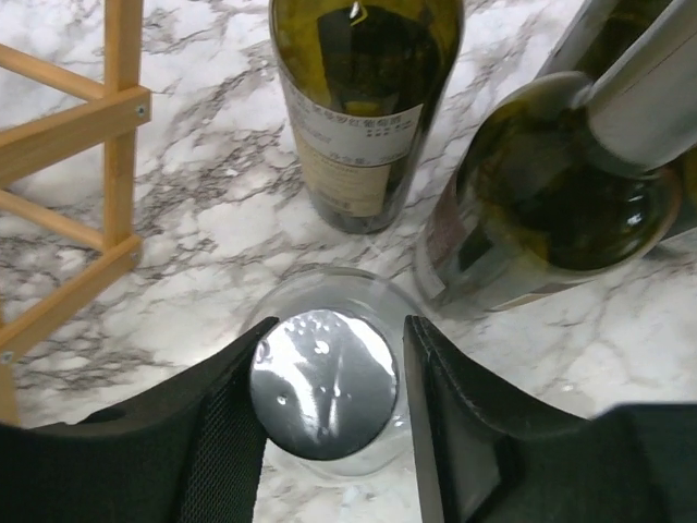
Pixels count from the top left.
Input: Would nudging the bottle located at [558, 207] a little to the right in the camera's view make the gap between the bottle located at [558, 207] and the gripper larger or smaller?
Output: larger
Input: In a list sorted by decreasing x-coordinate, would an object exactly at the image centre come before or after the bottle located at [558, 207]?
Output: after
